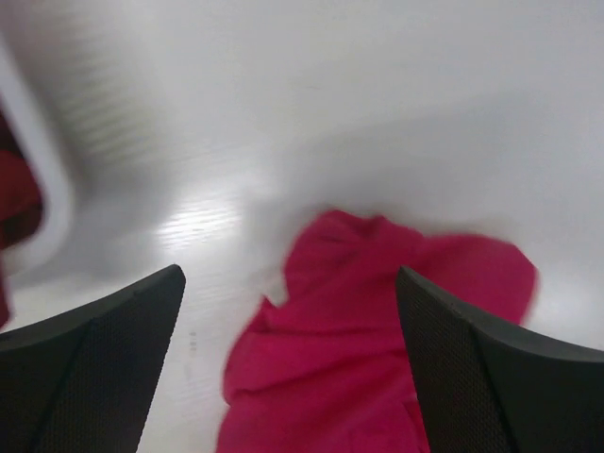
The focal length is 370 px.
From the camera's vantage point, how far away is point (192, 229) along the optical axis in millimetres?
312

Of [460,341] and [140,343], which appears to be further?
[140,343]

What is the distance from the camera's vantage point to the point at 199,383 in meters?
0.33

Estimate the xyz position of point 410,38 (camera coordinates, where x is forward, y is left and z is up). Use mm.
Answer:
(300, -88, 157)

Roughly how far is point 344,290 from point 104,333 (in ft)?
0.69

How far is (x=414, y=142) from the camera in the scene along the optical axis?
0.31 meters

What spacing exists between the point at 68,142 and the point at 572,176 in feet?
1.40

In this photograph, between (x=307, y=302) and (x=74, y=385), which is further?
(x=307, y=302)

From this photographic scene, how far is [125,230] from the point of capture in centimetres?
31.0

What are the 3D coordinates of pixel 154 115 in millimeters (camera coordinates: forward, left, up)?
(301, 121, 93)

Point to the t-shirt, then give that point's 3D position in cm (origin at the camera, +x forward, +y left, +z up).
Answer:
(377, 330), at (26.7, -5.5, -7.3)

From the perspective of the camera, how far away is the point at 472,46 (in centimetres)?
30.2

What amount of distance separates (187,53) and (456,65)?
0.722ft

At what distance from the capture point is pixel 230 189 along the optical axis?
1.014 ft

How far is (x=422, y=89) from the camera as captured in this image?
305 mm

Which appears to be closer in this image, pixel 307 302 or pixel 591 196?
pixel 307 302

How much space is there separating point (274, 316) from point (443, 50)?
0.26 meters

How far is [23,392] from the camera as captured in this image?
0.06 m
